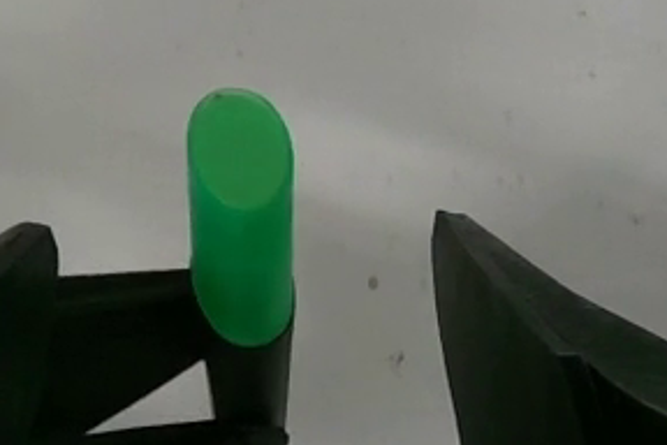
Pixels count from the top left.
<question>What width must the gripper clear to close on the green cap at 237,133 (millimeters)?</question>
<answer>15</answer>
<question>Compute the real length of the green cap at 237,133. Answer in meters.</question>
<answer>0.041</answer>
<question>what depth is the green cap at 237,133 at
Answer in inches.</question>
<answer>5.3</answer>
